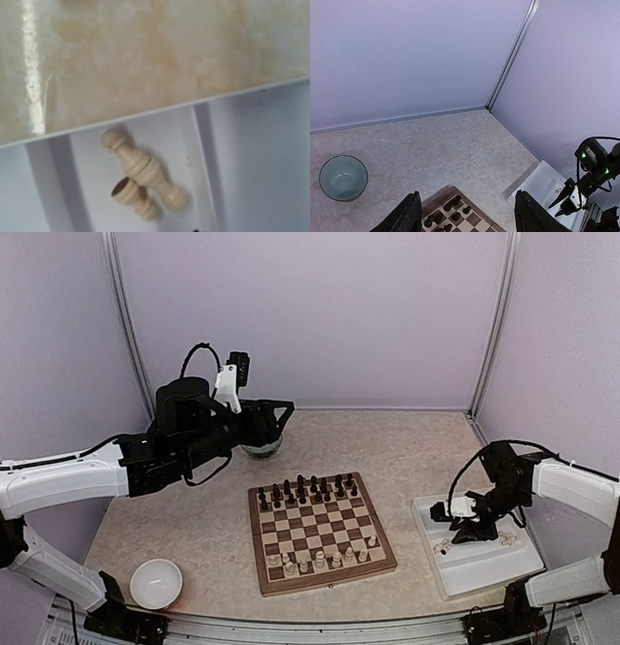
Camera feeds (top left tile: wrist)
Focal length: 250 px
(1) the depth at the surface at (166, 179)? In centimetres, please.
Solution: Maybe 14.4 centimetres.
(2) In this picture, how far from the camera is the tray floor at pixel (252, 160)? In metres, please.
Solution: Somewhere near 0.149 metres.
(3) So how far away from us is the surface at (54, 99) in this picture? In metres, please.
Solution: Estimated at 0.139 metres.
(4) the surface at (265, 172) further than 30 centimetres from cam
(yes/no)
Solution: no
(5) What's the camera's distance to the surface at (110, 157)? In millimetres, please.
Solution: 141 millimetres or so.
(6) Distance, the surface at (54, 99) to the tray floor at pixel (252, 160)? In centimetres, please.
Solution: 12.7 centimetres
